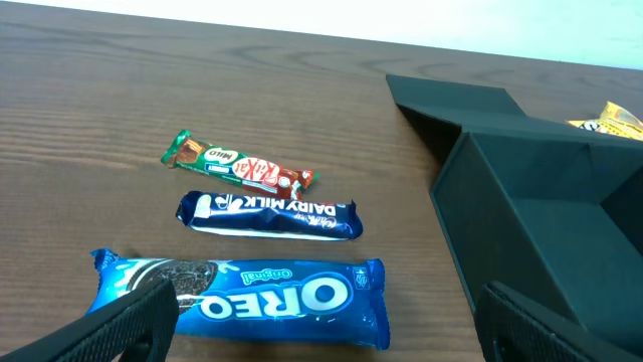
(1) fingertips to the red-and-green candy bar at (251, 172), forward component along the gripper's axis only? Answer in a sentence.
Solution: To be level with the red-and-green candy bar at (251, 172), the gripper must still advance 18.6 centimetres.
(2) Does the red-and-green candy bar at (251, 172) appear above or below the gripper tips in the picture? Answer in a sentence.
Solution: The red-and-green candy bar at (251, 172) appears above the gripper tips in the picture.
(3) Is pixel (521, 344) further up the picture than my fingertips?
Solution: No.
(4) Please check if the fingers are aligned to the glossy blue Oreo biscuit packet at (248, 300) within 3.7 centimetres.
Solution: no
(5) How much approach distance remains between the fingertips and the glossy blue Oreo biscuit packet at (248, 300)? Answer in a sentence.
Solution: The along-axis distance from the fingertips to the glossy blue Oreo biscuit packet at (248, 300) works out to 6.7 centimetres.
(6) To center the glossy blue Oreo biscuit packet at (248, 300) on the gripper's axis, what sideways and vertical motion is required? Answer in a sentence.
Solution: Aligning the claw with the glossy blue Oreo biscuit packet at (248, 300) in the gripper's frame takes 4.3 centimetres left and 7.1 centimetres down.
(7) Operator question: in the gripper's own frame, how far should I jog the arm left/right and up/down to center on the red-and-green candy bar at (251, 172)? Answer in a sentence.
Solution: The alignment correction needed for the red-and-green candy bar at (251, 172) in the gripper frame is 6.2 centimetres left and 4.5 centimetres down.
